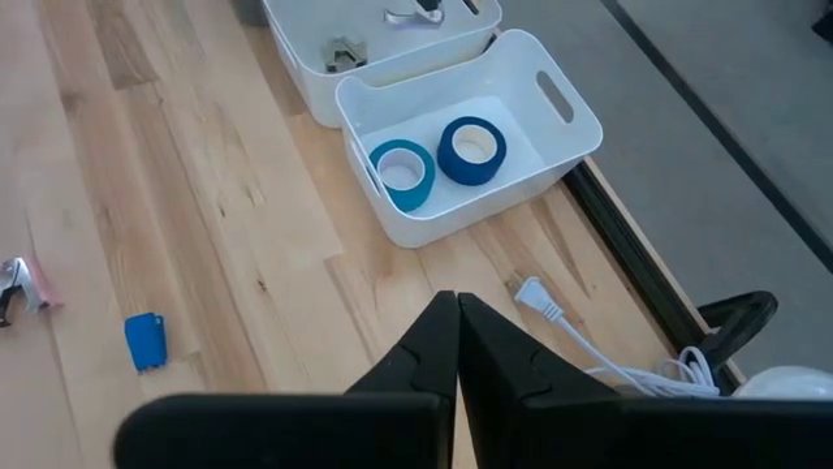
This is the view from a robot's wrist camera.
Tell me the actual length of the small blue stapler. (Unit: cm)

Best guess, 3.9 cm.

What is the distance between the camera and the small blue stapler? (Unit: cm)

Close to 29.9 cm.

